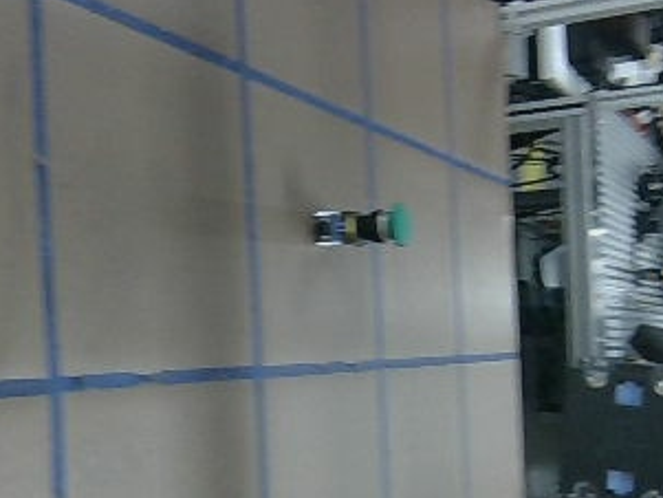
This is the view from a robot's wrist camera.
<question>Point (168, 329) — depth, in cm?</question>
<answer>70.3 centimeters</answer>
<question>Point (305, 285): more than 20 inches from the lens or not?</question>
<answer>Yes</answer>
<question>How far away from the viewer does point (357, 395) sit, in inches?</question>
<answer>38.3 inches</answer>
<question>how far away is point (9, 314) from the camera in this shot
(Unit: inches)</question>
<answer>22.4 inches</answer>
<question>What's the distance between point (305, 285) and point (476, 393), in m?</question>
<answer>0.460 meters</answer>
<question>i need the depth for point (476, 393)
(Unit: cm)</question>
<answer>127.6 centimeters</answer>
